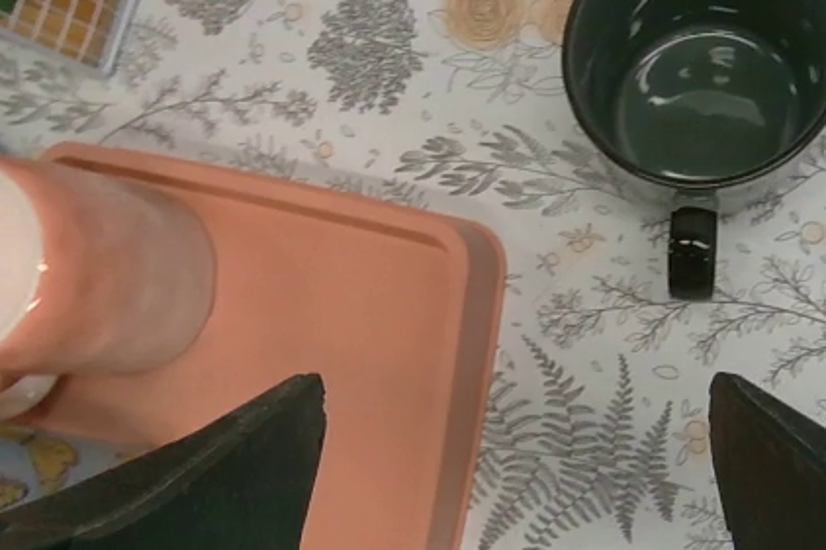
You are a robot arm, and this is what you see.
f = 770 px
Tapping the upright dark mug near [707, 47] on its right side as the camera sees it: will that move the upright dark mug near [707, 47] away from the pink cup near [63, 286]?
no

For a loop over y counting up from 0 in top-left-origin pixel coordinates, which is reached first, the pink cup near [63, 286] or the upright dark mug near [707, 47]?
the upright dark mug

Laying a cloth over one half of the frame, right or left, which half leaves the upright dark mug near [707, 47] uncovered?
left

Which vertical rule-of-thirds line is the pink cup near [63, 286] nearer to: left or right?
left

